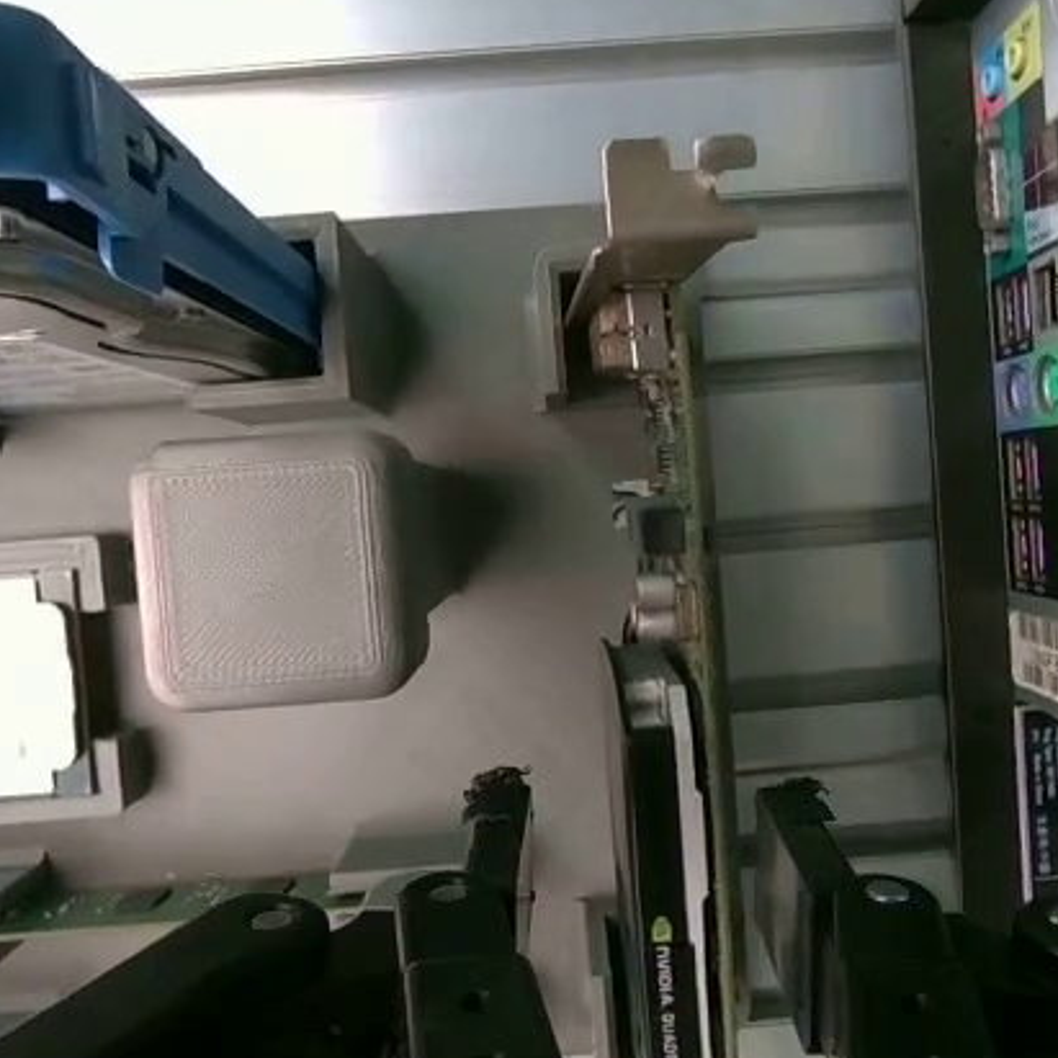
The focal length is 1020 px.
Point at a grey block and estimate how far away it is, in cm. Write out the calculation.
Position in the image: (271, 567)
Edges: (138, 579), (425, 558)
Size in pixels = √((425 − 138)² + (579 − 558)²) = 288 px
True size ≈ 3.0 cm
Distance from the camera = focal length × true size ÷ size in pixels = 1020 × 3.0 ÷ 288 = 10.6 cm
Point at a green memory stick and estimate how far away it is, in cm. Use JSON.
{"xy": [106, 897], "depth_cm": 23.6}
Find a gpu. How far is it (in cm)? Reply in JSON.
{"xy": [665, 732], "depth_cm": 17.1}
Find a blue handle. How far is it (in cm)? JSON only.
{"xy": [37, 99], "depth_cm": 9.3}
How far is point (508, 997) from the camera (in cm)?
8.4
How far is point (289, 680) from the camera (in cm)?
10.6
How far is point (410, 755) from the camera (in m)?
0.247
